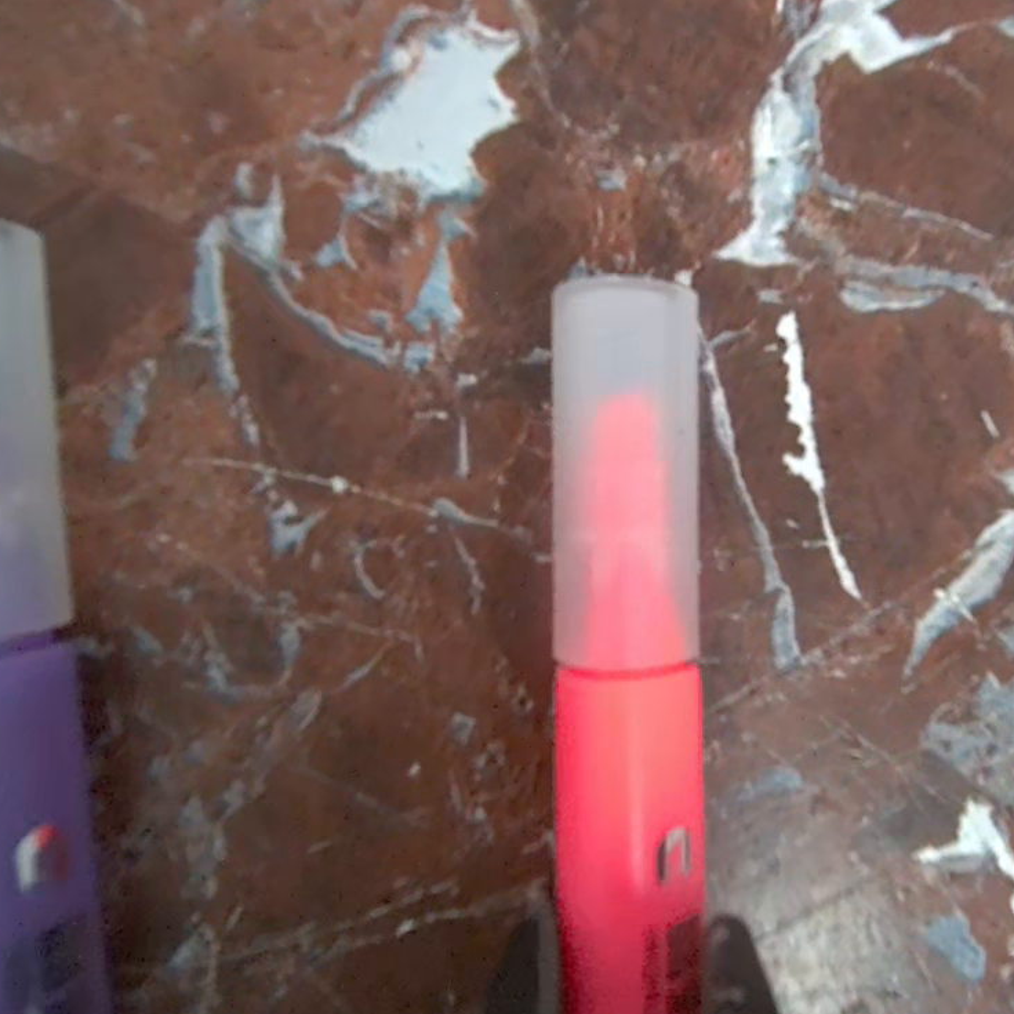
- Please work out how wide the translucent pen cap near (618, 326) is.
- Around 0.014 m
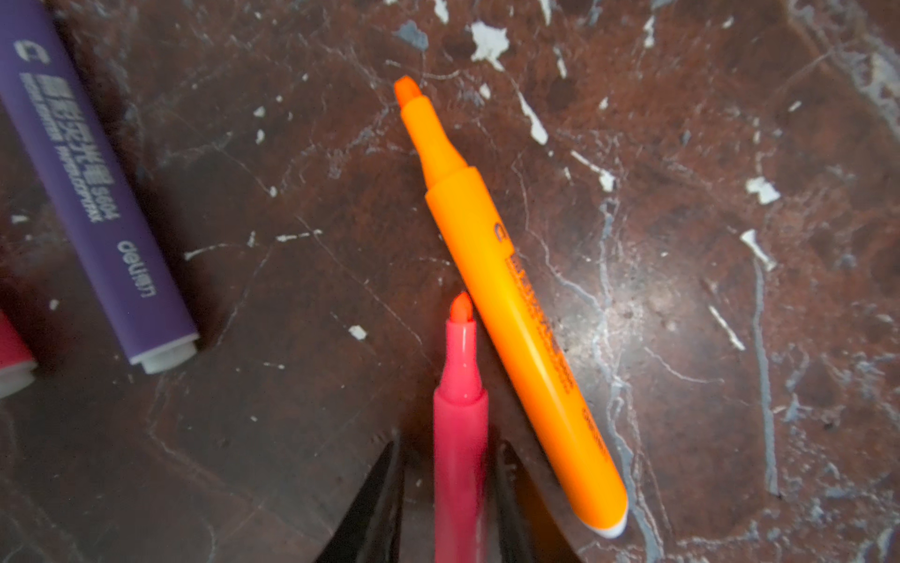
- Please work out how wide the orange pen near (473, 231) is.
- Around 0.015 m
